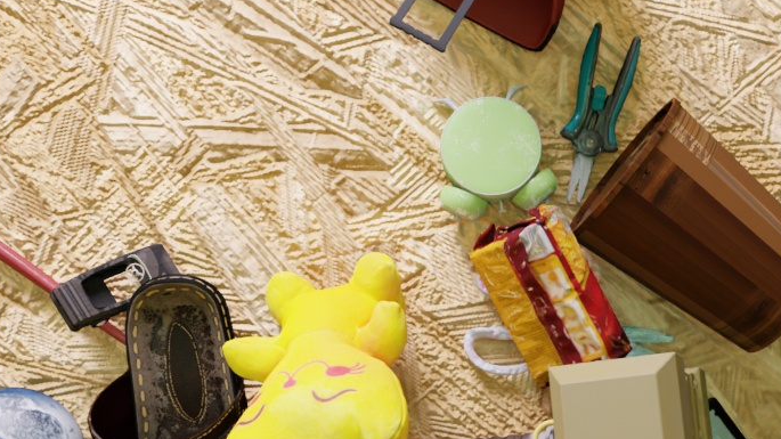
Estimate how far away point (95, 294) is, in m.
0.779
